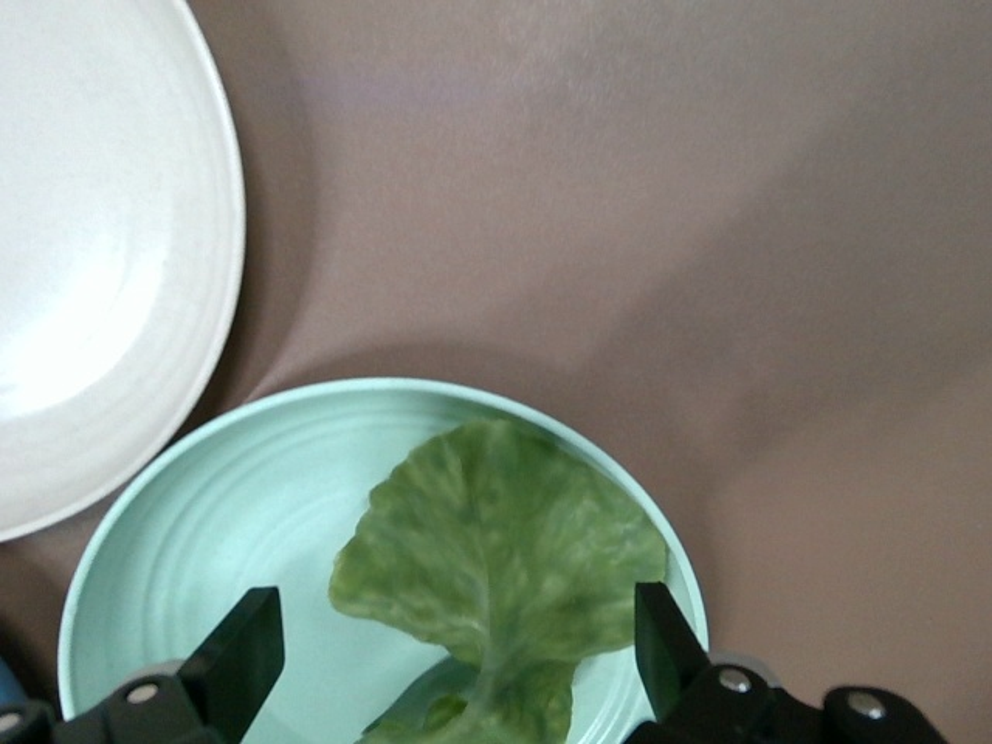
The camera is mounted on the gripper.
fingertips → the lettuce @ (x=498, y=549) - 15 mm.
